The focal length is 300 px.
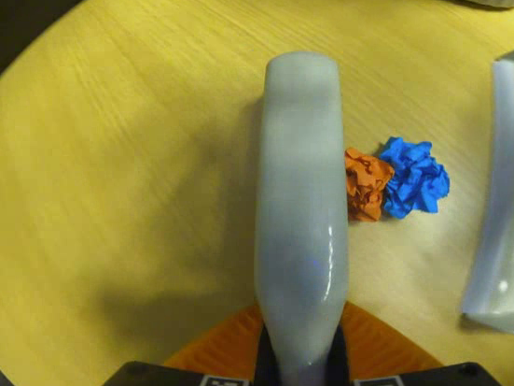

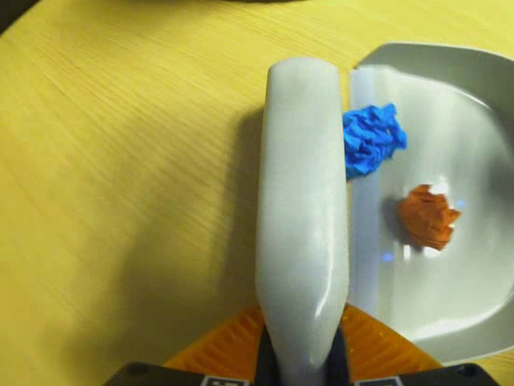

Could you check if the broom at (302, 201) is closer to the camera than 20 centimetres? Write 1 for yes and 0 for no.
1
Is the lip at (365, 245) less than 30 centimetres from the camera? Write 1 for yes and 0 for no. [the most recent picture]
1
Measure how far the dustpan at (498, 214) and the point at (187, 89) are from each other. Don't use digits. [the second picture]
Twenty-three centimetres.
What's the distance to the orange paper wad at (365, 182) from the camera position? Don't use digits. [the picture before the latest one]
Thirteen centimetres.
